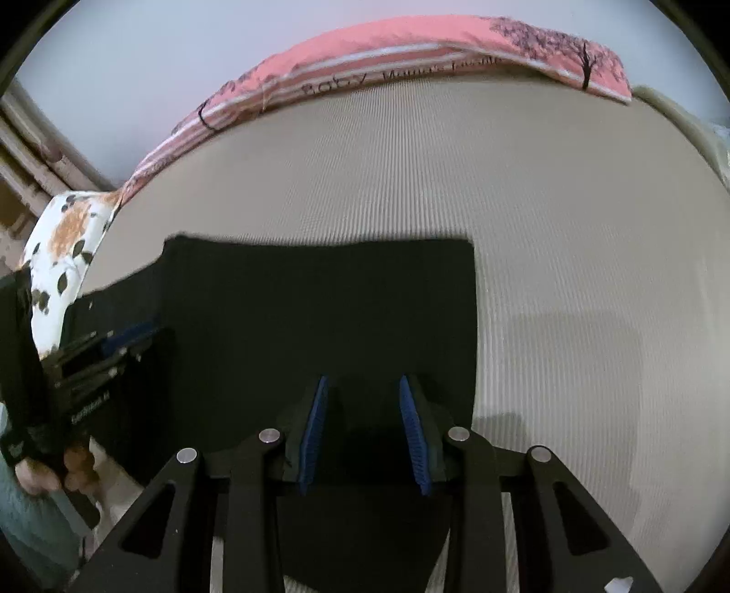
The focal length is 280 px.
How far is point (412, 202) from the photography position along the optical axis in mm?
188

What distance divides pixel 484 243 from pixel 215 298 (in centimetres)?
19.0

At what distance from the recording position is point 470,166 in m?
0.19

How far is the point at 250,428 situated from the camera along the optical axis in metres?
0.15

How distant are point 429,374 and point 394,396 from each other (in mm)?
20

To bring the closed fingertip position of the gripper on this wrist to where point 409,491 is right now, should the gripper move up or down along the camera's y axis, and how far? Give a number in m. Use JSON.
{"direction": "down", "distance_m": 0.049}

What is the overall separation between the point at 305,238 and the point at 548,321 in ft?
0.57

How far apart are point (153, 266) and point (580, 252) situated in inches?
15.31

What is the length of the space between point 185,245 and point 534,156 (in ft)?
1.07

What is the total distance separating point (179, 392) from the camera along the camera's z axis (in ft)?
0.54

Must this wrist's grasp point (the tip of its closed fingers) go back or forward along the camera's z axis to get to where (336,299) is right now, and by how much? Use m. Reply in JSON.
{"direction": "forward", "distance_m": 0.035}

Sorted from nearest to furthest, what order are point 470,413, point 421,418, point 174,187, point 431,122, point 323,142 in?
1. point 421,418
2. point 470,413
3. point 431,122
4. point 323,142
5. point 174,187

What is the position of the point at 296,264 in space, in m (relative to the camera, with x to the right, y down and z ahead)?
(-0.044, -0.029, 0.186)

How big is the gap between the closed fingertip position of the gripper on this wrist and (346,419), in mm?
22

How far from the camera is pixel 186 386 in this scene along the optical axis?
166mm

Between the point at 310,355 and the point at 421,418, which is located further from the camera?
the point at 310,355

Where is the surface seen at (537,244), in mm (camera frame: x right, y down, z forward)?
(110, -39, 148)

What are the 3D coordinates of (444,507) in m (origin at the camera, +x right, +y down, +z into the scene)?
(0.039, 0.094, 0.103)

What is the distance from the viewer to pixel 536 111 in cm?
19.9

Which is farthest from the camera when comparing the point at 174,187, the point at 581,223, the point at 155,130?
the point at 155,130

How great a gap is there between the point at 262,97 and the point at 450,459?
463 millimetres

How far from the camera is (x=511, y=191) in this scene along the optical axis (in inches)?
6.64

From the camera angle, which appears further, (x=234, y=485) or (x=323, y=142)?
(x=323, y=142)

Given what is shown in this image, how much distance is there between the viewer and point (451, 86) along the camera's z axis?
9.81 inches

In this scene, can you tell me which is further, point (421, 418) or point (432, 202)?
point (432, 202)

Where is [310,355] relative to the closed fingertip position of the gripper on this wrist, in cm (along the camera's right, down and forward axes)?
(-3.0, -1.0, 2.4)

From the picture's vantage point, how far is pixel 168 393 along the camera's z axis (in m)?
0.17
